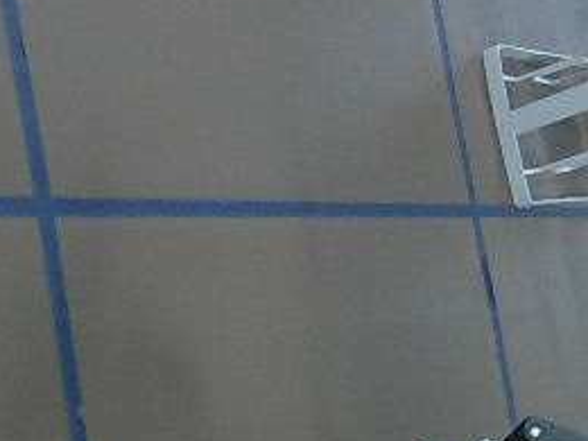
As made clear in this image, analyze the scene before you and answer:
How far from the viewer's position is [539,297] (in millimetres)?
875

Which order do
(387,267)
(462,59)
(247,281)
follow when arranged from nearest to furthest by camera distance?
(247,281)
(387,267)
(462,59)

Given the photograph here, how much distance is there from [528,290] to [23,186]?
1.659 feet

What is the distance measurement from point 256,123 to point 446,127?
8.91 inches

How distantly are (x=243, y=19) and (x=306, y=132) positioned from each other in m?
0.078

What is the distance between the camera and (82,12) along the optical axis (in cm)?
52.0

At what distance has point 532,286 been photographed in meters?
0.867

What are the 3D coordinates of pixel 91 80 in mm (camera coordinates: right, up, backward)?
(-98, 68, -516)

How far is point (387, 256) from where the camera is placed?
701 millimetres

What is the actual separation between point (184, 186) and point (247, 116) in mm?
76

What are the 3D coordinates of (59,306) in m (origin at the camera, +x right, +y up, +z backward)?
(-0.106, -0.039, -0.470)

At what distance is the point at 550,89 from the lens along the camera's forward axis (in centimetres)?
95.5

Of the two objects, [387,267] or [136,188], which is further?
[387,267]

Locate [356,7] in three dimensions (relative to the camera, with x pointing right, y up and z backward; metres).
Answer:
(0.041, 0.141, -0.726)

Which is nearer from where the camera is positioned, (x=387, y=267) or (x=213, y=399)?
(x=213, y=399)

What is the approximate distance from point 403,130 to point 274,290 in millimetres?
201

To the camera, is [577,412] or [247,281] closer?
[247,281]

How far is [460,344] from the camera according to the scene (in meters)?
0.757

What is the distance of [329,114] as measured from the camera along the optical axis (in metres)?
0.677

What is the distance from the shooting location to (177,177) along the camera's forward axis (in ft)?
1.810

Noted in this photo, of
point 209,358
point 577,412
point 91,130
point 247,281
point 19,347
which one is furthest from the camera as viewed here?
point 577,412

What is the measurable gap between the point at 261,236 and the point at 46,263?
159mm

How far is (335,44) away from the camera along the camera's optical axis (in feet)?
2.295
